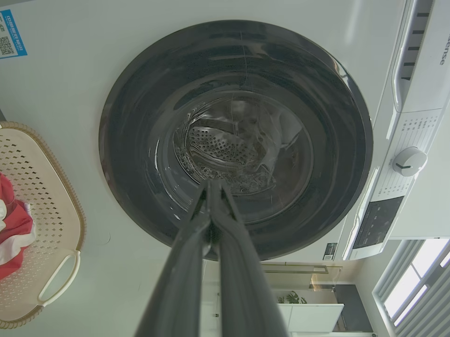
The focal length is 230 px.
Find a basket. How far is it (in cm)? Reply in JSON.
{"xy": [50, 186], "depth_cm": 43.1}
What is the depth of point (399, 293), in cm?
232.9
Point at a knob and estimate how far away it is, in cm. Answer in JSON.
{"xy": [409, 160], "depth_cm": 38.9}
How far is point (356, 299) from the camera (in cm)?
297.6
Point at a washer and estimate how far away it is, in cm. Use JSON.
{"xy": [63, 93], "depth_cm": 38.2}
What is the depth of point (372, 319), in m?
2.728
